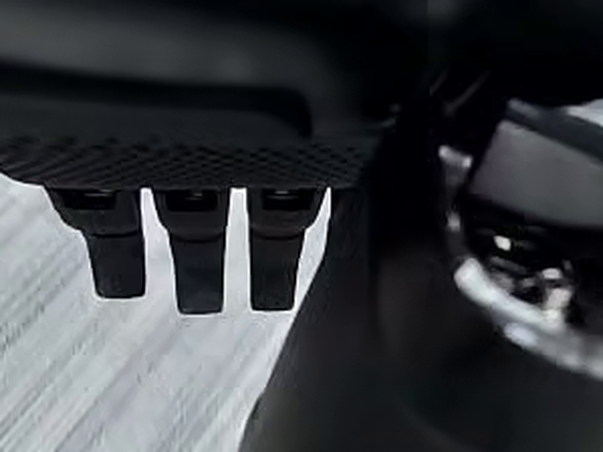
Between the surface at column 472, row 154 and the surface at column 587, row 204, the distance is 12 mm.
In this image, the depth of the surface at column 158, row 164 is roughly 79 mm.
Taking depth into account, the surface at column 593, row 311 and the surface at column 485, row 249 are 11 mm apart.
